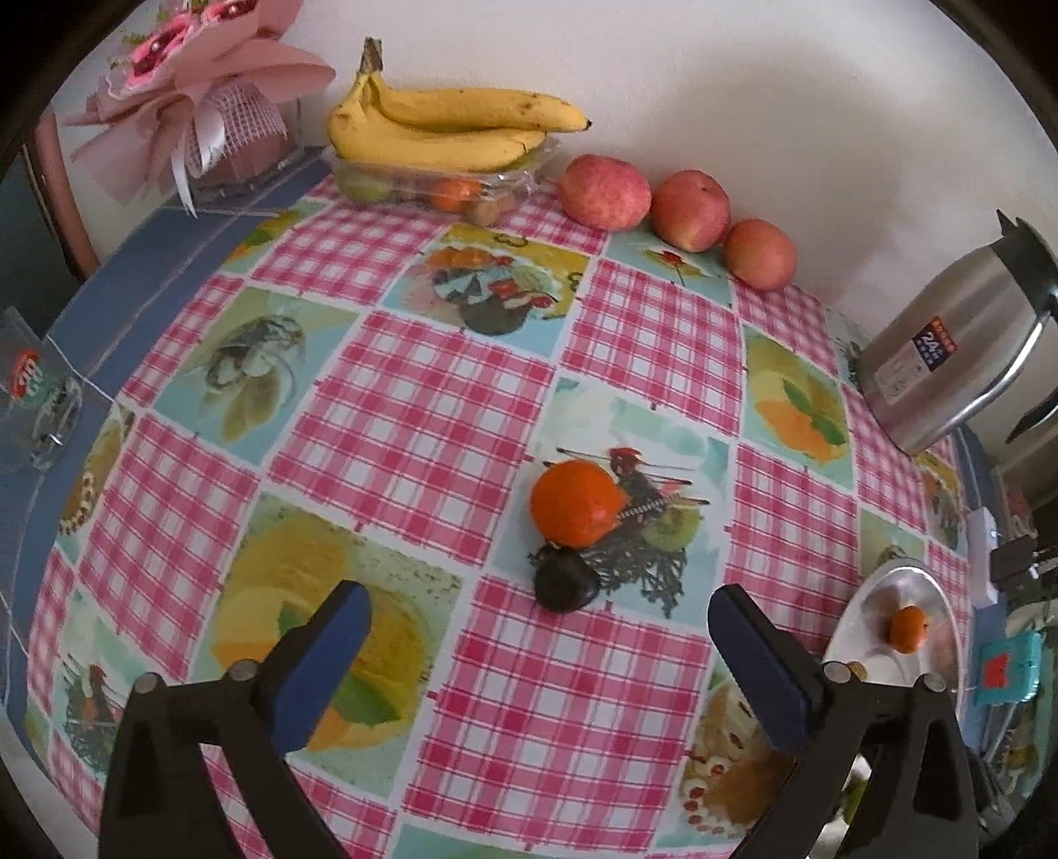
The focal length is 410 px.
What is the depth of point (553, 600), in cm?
16.5
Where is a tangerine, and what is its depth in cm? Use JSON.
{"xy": [574, 502], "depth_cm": 16.7}
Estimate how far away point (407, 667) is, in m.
0.15
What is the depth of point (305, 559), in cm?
16.4
